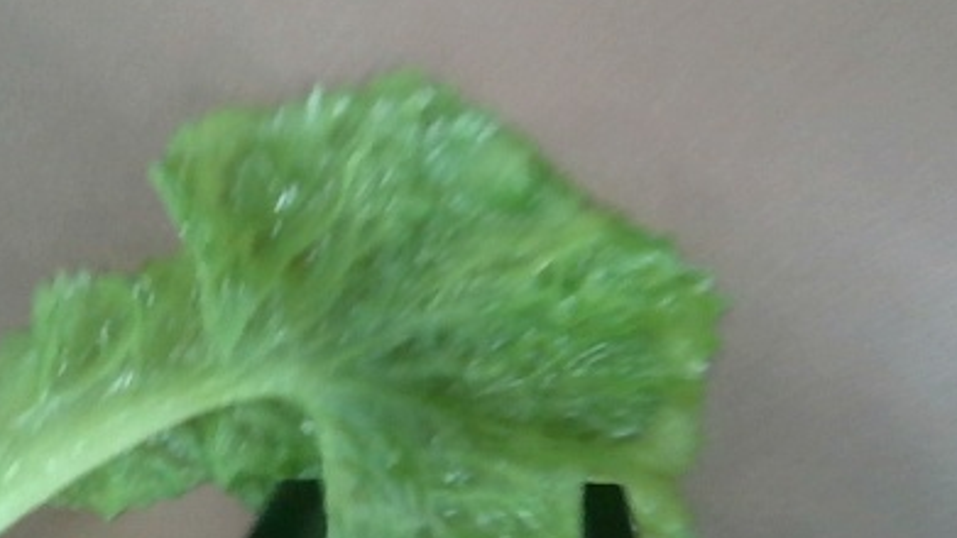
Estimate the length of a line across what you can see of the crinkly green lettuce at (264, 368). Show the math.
Actual span: about 13.9 cm
Edge pixels: (36, 303), (676, 486)
Span in pixels = sqrt((676 - 36)^2 + (486 - 303)^2) = 666 px
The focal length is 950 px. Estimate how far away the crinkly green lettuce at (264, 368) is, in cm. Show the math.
Distance from the camera = focal length * actual span / span in pixels = 950 * 13.9 / 666 = 19.8 cm
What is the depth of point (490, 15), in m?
0.192
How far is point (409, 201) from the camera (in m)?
0.190
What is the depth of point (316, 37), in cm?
19.3
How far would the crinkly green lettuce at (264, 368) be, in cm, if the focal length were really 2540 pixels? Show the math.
Distance from the camera = focal length * actual span / span in pixels = 2540 * 13.9 / 666 = 53.0 cm
